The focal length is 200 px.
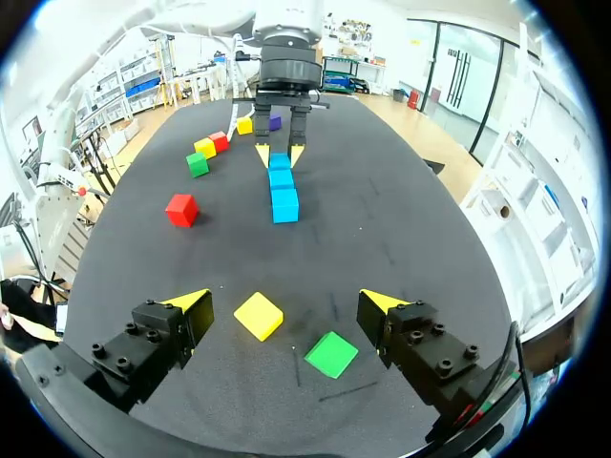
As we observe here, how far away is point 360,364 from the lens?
0.144m

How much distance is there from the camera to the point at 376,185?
0.990 feet

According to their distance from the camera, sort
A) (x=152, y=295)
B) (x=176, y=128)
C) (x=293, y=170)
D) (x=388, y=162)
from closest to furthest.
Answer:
(x=152, y=295) → (x=293, y=170) → (x=388, y=162) → (x=176, y=128)

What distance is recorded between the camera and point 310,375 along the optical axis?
5.51 inches

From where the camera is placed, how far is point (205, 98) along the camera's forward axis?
9.149 feet

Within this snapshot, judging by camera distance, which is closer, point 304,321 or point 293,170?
point 304,321

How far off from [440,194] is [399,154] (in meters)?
0.129

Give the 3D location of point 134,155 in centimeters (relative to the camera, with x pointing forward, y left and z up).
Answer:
(181.9, 196.6, 83.7)

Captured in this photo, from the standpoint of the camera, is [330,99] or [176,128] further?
[330,99]

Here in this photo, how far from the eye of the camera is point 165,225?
242 millimetres

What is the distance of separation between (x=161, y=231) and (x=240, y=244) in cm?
12.0

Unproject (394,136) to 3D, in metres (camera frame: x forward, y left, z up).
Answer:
(0.431, -0.257, 0.217)

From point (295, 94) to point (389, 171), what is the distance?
8.40 inches

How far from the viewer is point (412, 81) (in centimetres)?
320.7

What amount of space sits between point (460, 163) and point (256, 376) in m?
3.036

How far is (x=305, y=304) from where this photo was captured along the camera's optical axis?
185 mm

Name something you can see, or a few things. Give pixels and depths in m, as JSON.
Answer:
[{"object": "yellow cube", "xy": [258, 316], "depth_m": 0.148}, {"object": "green cube", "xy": [330, 353], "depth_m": 0.129}]

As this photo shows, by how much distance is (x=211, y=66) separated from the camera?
178.3 cm
